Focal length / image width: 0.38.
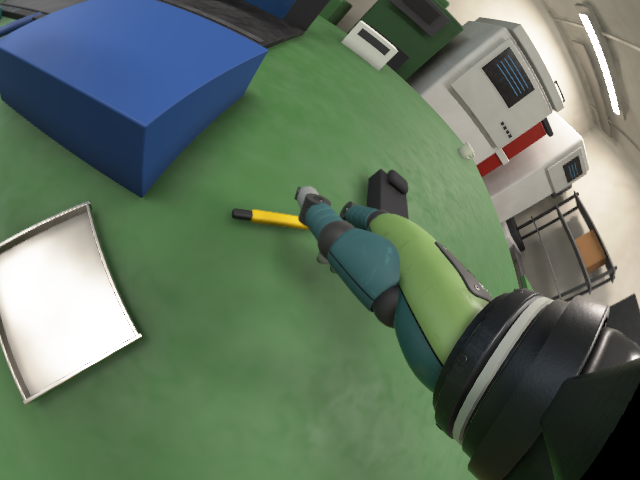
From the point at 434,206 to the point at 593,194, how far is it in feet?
14.137

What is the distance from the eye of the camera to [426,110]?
115.5 cm

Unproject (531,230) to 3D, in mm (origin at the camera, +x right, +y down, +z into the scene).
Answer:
(3487, -157, 2997)

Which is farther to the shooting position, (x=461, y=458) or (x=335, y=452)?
(x=461, y=458)

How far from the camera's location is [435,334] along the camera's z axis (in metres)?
0.068

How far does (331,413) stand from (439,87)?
8.083ft

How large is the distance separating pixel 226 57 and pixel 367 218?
8.22 inches

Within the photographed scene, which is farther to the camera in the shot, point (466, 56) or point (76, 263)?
point (466, 56)

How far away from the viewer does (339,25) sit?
96.16 inches

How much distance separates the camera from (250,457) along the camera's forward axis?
0.419 feet

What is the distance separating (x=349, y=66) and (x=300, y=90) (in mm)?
442

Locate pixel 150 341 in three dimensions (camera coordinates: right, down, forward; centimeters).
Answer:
(-11.6, 7.0, 13.1)

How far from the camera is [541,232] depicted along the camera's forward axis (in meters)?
2.810

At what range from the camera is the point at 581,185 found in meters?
2.274

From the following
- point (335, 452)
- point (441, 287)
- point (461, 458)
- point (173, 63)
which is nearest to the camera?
point (441, 287)

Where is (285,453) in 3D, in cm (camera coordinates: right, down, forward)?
(-2.7, 17.0, 14.3)

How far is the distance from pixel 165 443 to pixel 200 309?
0.350 feet

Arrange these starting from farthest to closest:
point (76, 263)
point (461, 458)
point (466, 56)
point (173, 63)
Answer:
point (466, 56), point (461, 458), point (173, 63), point (76, 263)

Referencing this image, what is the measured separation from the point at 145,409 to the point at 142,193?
0.162 meters

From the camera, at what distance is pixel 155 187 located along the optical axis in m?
0.177

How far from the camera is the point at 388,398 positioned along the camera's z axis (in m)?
0.222

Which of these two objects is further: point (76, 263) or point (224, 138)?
point (224, 138)

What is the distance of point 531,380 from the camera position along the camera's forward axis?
3.3 centimetres
